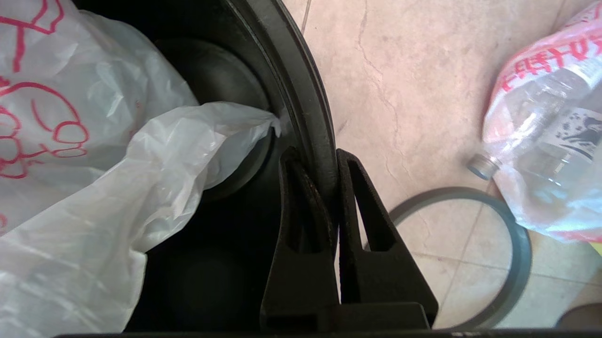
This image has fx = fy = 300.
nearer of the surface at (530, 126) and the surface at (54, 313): the surface at (54, 313)
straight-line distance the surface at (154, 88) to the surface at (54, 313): 13cm
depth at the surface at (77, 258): 14cm
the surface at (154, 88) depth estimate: 20cm
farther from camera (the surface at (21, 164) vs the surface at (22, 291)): the surface at (21, 164)
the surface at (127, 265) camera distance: 16cm
